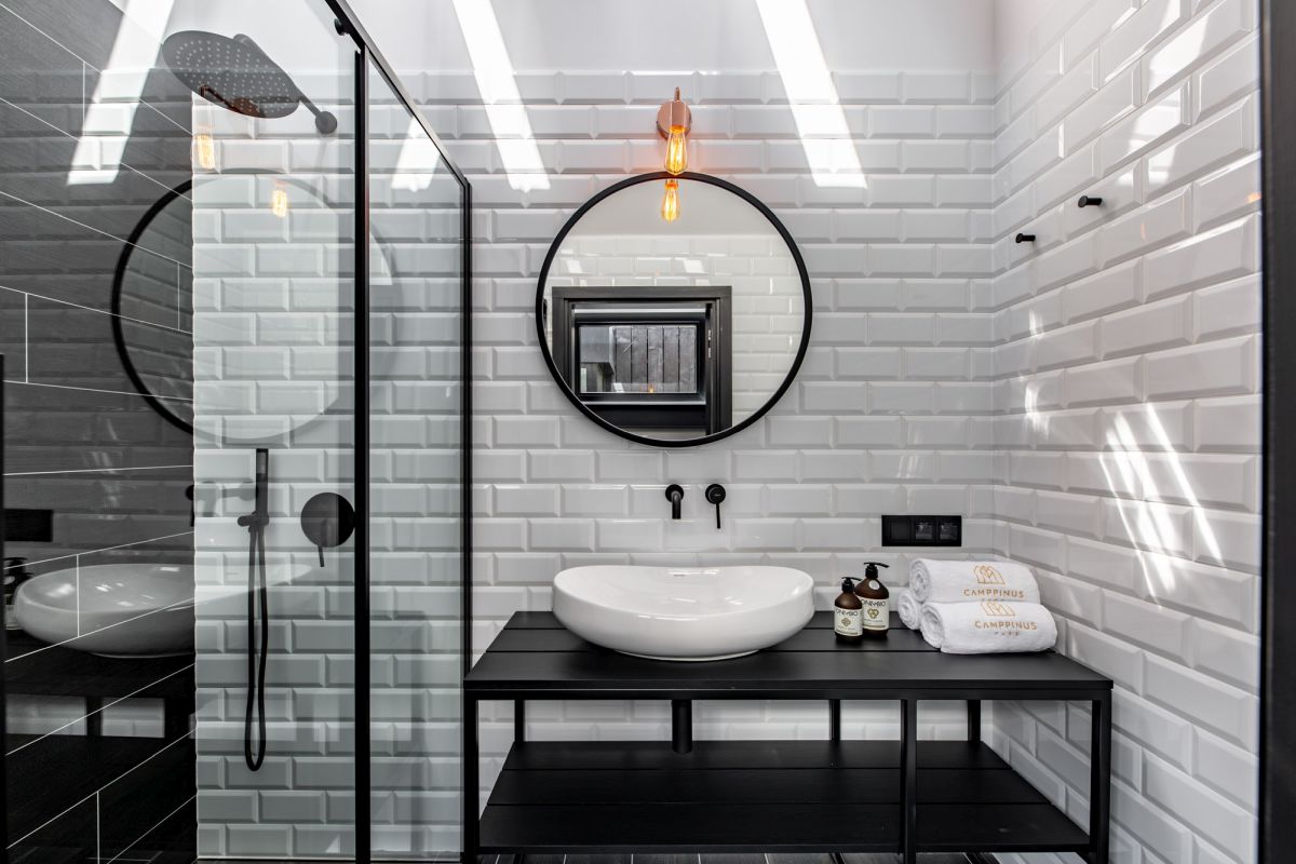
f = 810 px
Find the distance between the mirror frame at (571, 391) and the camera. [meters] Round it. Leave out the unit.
2.1

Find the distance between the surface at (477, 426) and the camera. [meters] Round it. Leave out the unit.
2.1

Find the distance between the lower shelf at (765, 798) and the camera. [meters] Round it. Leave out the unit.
1.8

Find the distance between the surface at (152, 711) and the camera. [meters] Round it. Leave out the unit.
1.2

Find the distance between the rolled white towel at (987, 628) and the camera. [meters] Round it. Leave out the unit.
1.7

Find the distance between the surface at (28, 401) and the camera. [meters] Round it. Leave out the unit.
1.0

